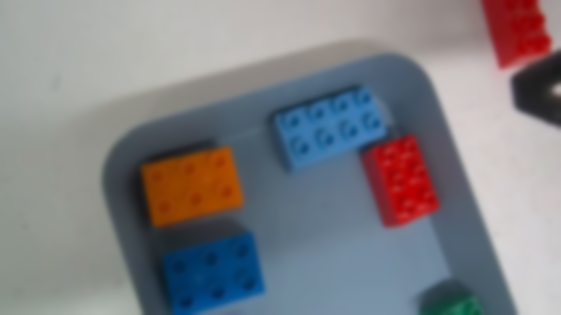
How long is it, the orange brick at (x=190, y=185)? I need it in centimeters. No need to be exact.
5 cm

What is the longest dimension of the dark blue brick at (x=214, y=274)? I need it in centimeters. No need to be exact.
5 cm

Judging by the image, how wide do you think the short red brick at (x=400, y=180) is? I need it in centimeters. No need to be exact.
4 cm

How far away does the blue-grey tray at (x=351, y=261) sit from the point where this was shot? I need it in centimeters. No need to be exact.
23 cm

